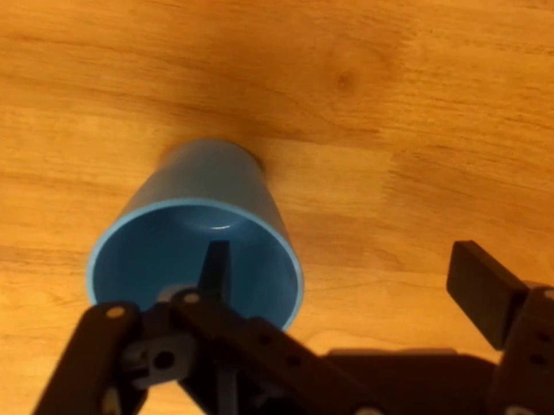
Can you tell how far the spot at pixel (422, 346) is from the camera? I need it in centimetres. around 29.5 cm
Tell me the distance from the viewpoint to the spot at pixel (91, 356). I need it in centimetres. around 9.0 cm
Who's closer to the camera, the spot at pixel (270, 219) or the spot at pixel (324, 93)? the spot at pixel (270, 219)
